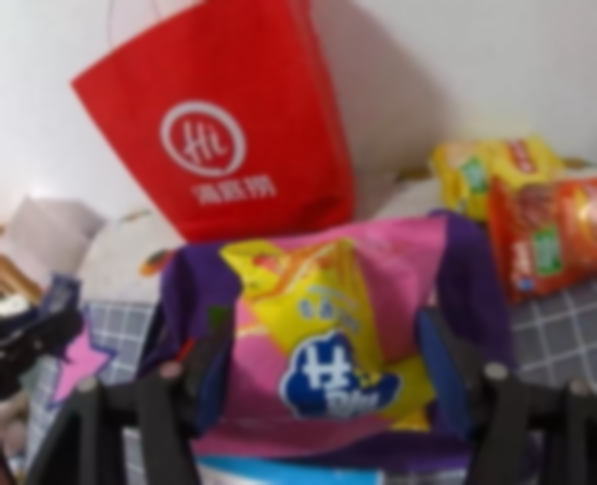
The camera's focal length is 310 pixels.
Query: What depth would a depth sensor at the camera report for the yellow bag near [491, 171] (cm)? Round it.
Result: 27
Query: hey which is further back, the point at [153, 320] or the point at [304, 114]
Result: point at [153, 320]
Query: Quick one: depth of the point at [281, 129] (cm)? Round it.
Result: 24
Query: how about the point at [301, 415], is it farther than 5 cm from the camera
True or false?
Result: true
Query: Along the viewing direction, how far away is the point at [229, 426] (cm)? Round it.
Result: 9
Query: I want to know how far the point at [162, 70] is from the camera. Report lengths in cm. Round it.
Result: 20
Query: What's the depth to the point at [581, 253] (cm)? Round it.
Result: 19
